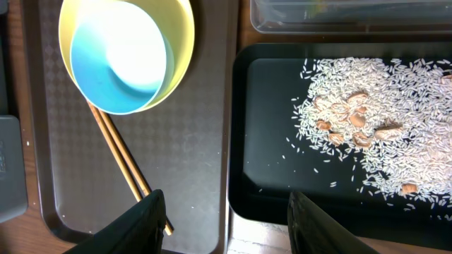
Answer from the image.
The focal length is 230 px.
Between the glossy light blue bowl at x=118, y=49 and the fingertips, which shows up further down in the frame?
The fingertips are further down in the frame.
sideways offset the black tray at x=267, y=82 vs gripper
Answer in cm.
It's 4.8 cm right.
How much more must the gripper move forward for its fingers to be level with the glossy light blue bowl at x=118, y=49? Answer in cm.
Something like 23.9 cm.
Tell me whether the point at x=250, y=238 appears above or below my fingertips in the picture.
The point at x=250, y=238 appears below the fingertips in the picture.
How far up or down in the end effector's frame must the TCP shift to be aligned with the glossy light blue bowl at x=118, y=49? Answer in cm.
Go 3.8 cm up.
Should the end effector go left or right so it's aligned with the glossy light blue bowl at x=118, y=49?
I'm going with left.
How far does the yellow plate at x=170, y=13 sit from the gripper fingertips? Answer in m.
The gap is 0.252 m.
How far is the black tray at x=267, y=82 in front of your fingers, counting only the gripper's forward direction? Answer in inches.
It's 7.4 in.
